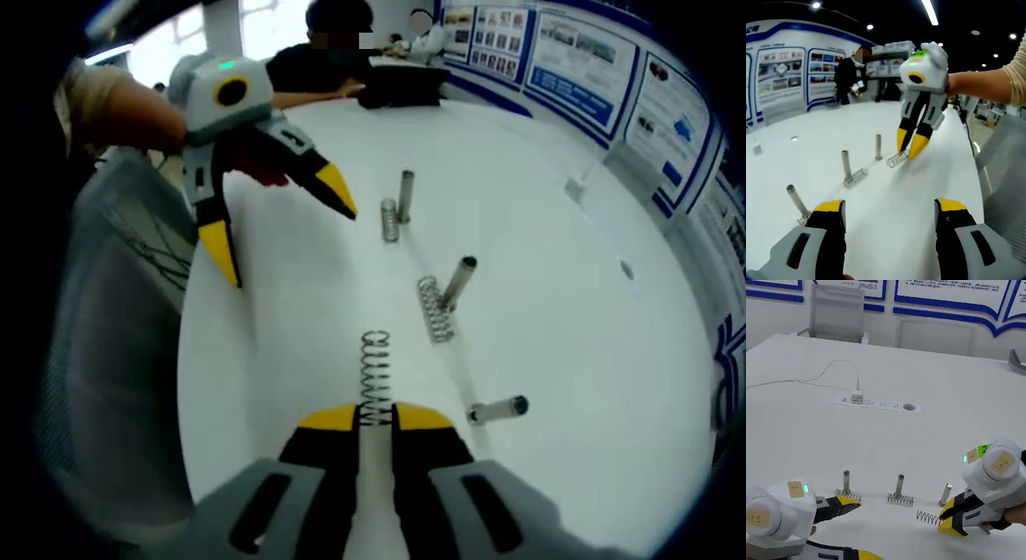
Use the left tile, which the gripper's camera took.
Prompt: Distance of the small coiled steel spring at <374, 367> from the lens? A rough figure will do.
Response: 16 cm

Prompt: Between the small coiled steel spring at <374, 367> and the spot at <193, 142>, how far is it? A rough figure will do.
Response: 23 cm

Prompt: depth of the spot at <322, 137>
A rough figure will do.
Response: 37 cm

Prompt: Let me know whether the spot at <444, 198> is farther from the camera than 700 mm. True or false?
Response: false

